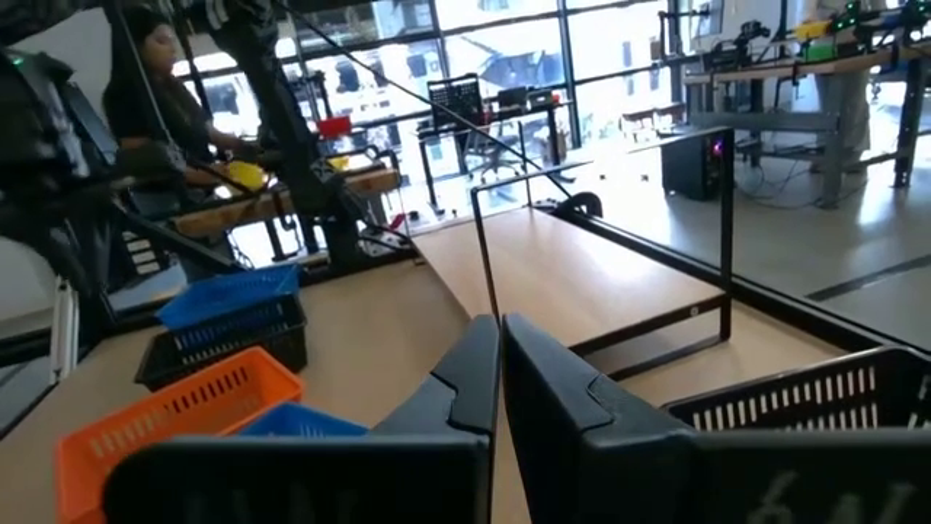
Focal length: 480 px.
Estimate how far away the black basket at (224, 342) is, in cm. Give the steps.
Physical span ~ 16.6 cm
Edge pixels: (146, 353), (302, 332)
Span in pixels = sqrt((302 - 146)**2 + (353 - 332)**2) = 157 px
Distance from the camera = focal length * physical span / span in pixels = 480 * 16.6 / 157 = 50.8 cm
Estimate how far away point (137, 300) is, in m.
0.753
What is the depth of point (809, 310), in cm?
37.9
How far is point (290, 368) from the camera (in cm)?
47.7
